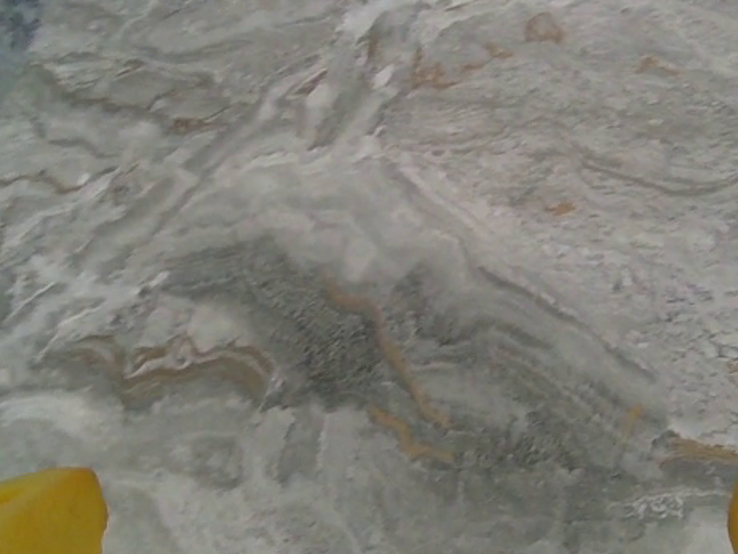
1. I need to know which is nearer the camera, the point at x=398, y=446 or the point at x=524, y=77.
The point at x=398, y=446.
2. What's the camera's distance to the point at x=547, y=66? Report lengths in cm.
21.8 centimeters.
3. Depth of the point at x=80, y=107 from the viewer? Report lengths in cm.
27.3 centimeters.
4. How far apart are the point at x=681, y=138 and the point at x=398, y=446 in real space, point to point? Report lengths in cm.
13.1 centimeters.
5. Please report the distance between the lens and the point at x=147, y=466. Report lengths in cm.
19.8 centimeters.
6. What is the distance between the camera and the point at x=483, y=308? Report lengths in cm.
18.9 centimeters.
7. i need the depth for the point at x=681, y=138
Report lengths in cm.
19.4 centimeters.
